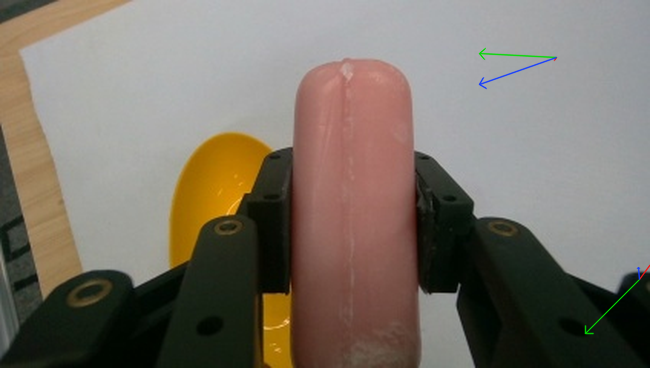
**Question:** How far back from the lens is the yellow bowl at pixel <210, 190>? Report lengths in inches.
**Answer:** roughly 7.1 in

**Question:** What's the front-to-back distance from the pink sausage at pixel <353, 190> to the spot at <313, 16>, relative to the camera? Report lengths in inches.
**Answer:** roughly 7.9 in

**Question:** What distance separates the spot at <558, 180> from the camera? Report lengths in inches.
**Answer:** roughly 8.6 in

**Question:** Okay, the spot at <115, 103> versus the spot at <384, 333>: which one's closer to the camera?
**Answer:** the spot at <384, 333>

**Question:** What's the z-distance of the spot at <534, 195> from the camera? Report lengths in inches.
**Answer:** roughly 8.5 in

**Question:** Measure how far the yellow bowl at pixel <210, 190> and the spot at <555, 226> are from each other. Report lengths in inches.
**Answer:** roughly 8.3 in

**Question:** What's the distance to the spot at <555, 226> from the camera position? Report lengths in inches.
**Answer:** roughly 8.3 in

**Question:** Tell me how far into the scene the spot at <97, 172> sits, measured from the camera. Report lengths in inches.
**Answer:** roughly 9.1 in

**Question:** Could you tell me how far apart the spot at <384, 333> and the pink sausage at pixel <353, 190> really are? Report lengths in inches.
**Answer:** roughly 1.1 in

